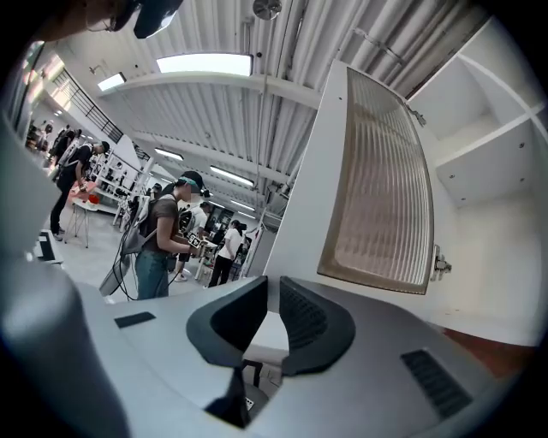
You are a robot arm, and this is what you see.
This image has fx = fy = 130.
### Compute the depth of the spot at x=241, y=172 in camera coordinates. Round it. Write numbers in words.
three hundred forty-three centimetres

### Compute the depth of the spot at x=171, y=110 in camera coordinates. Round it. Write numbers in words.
one hundred seventy-three centimetres

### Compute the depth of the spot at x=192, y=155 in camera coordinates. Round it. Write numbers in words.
three hundred thirteen centimetres

